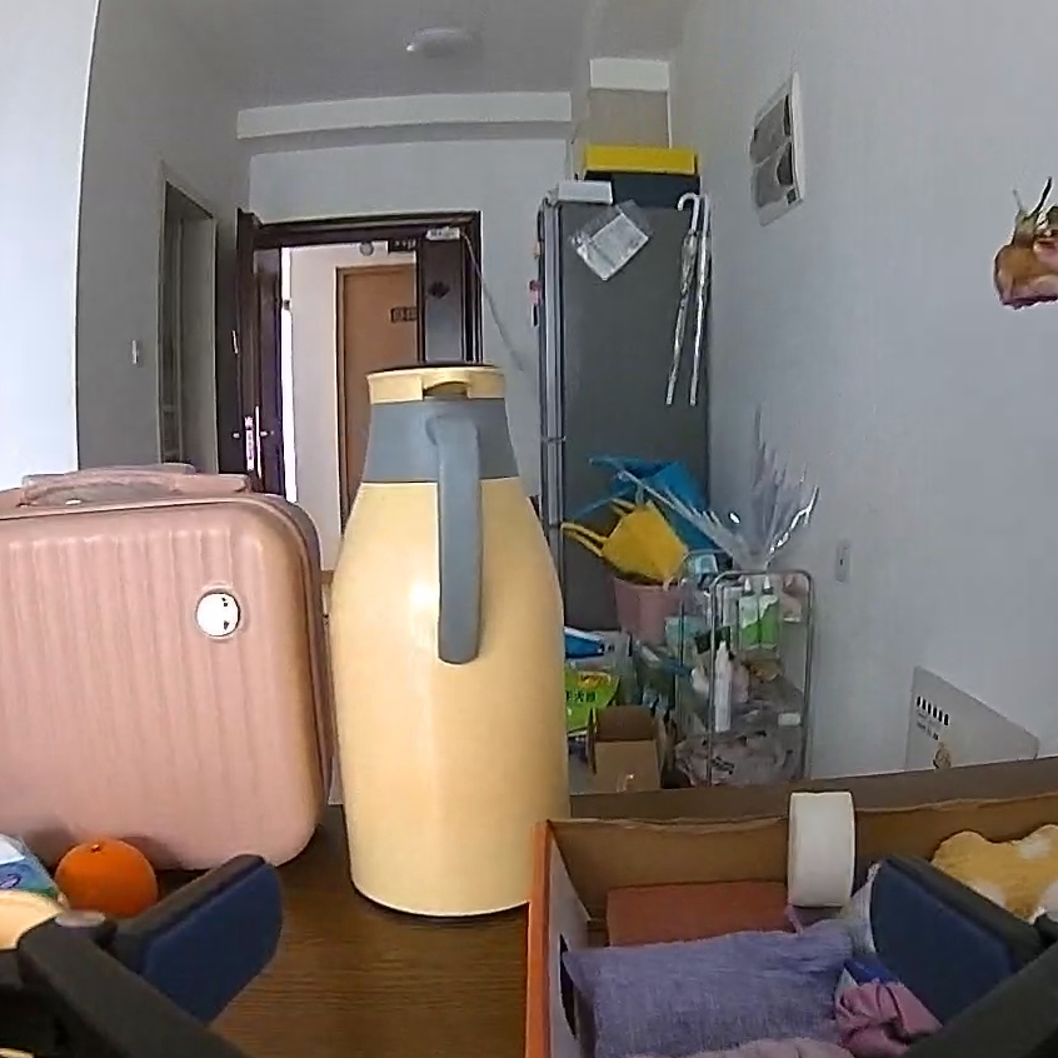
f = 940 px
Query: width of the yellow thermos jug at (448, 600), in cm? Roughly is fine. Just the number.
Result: 13
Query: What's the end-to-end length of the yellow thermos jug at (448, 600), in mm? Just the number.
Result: 304
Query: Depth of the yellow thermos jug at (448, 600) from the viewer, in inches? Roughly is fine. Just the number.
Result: 18
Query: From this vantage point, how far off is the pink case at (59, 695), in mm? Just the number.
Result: 503
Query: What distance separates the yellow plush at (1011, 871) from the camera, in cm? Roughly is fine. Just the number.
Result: 45
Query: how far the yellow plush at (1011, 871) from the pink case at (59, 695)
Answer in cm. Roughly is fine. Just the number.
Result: 56
